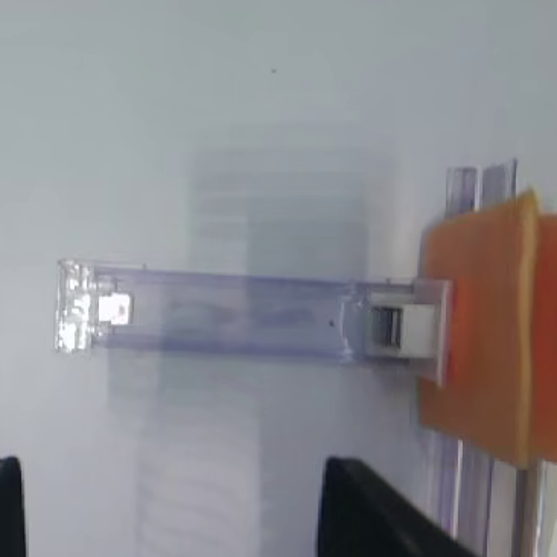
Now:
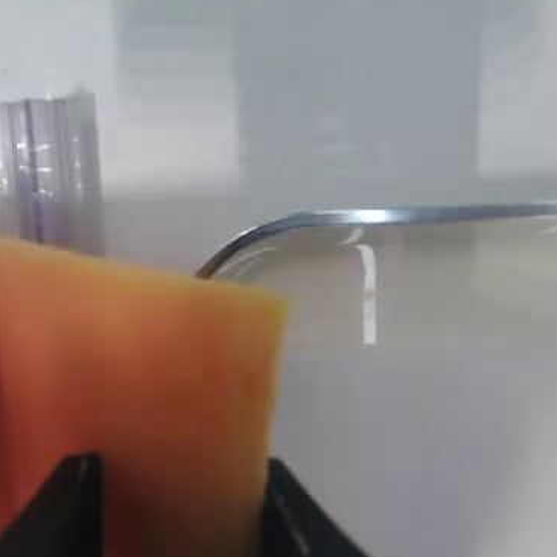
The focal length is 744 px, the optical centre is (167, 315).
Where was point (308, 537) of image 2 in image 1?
on the gripper
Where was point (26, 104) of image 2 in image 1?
[468, 170]
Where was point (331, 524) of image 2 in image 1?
on the gripper
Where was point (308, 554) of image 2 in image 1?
on the gripper
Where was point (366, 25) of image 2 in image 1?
out of view
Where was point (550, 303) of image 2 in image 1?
out of view
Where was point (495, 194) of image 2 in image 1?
out of view
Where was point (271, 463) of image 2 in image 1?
on the gripper
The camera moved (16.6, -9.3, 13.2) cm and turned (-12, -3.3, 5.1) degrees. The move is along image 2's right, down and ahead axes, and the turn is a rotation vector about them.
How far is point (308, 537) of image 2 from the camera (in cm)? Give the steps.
In image 1: it moves with the camera, so can't triangulate
Depth by eye ≈ 9.0 cm
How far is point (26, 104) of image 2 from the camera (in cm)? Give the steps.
In image 1: (468, 170)
Lens distortion: small
Without the rotation = (468, 170) rotated by (12, 3.3, -5.1) degrees = (520, -39)
Disparity in x = 520 - 26 = 494 px
Pixels from centre = 520 - 167 = 353 px
Depth = (focal length · move right - pixels from centre · move ahead) / disparity = (744 · 16.6 - 353 · 13.2) / 494 = (12350.4 - 4659.6) / 494 = 7690.8 / 494 = 15.6 cm
